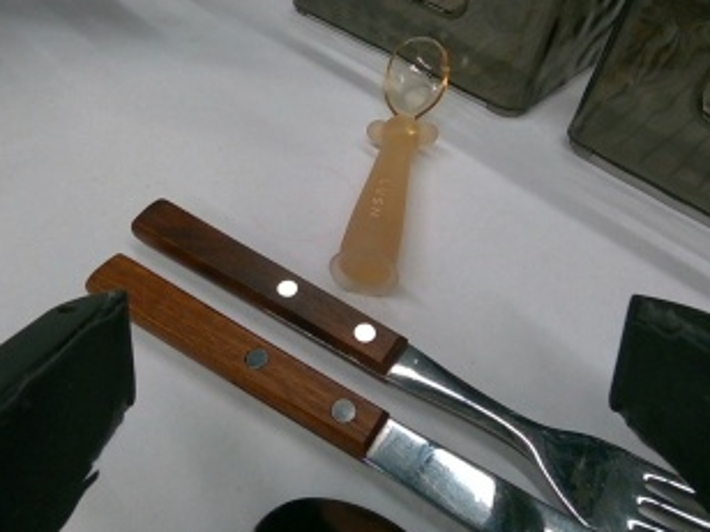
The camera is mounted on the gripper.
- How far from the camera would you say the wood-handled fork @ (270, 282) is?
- 14.7cm
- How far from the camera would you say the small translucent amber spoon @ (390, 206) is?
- 16.6cm
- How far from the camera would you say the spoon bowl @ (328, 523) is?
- 10.1cm
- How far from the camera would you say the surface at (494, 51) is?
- 20.4cm
